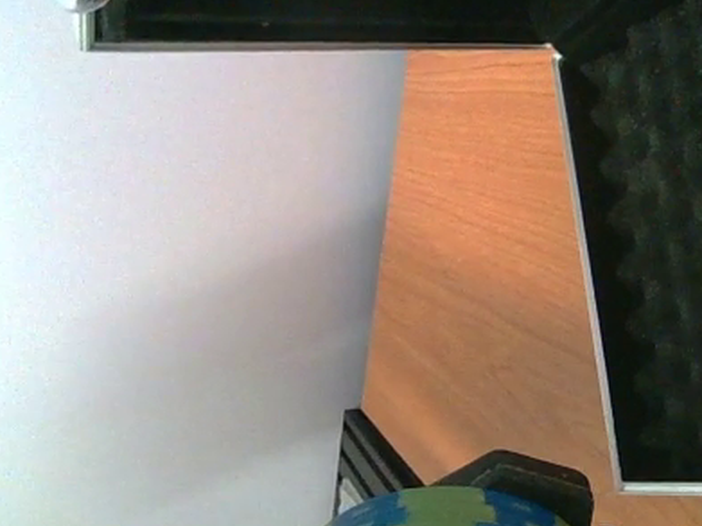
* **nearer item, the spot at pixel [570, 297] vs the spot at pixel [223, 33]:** spot at pixel [223, 33]
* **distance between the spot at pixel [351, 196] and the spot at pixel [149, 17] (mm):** 392
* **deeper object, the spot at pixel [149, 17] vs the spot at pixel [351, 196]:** spot at pixel [351, 196]
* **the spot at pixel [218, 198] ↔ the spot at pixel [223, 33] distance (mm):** 339
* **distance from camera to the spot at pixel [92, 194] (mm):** 566
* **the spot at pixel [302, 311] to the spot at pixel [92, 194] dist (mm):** 196
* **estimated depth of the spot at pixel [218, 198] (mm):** 597
